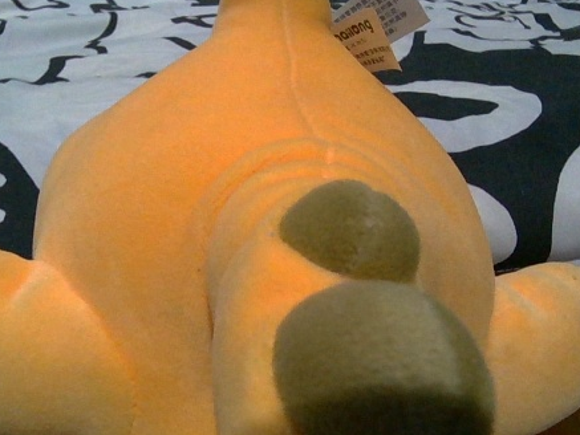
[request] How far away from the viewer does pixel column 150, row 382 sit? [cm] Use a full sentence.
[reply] The camera sees pixel column 150, row 382 at a depth of 10.5 cm.
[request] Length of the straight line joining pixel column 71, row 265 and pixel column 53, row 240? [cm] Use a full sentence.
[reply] The vector from pixel column 71, row 265 to pixel column 53, row 240 has a length of 0.9 cm.
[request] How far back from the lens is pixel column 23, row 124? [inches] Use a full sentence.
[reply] The camera sees pixel column 23, row 124 at a depth of 10.1 in.
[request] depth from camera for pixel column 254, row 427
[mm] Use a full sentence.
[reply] Pixel column 254, row 427 sits 60 mm from the camera.
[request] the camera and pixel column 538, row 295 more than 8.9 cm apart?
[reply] yes
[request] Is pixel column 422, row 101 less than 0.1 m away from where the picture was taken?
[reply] no
